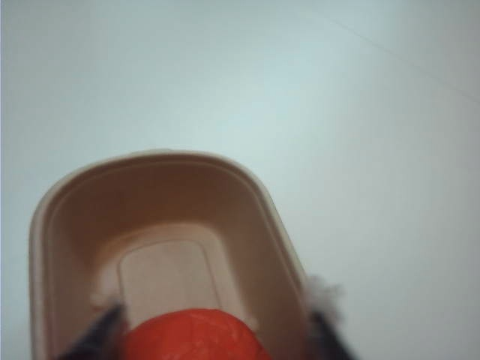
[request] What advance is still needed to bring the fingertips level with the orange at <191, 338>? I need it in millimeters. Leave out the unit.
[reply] 9
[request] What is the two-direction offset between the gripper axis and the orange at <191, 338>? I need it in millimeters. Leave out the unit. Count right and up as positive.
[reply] -9, -21
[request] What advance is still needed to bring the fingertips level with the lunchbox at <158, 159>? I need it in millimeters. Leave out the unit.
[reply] 106
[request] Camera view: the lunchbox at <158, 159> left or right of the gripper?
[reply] left
